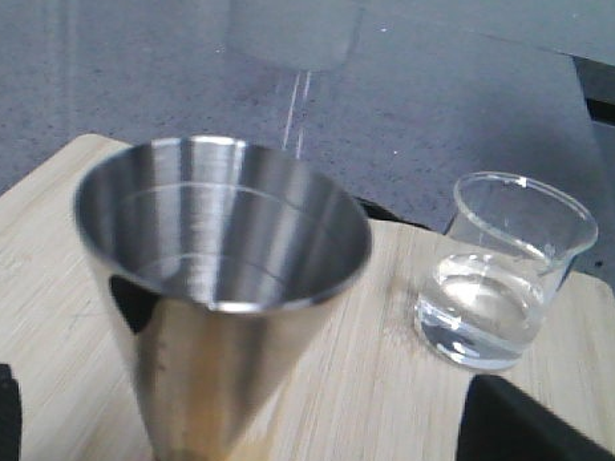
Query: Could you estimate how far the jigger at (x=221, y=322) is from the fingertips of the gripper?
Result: 2.9 cm
